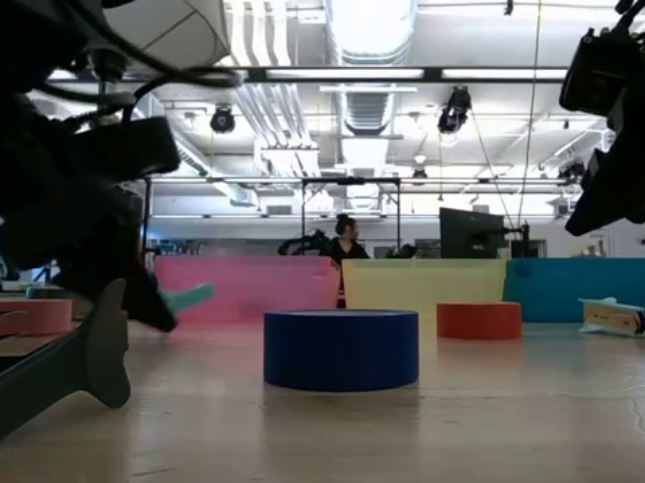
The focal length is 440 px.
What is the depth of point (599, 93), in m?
0.325
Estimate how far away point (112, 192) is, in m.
0.207
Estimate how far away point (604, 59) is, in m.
0.305
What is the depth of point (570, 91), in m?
0.337
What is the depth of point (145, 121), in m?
0.277
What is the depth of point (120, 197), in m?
0.208
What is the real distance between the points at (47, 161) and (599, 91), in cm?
37.0
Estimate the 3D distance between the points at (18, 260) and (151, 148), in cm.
11.3
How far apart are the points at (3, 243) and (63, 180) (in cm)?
3.6
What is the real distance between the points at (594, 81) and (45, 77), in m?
0.354
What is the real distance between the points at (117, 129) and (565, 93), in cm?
32.4
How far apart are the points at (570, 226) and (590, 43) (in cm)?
12.8
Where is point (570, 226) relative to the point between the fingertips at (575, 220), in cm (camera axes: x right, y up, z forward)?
0.4, -0.3, 1.5
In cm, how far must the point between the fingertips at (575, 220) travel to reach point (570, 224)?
1.6
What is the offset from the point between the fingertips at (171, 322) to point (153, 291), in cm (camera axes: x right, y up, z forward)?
-0.3, 2.4, -2.0
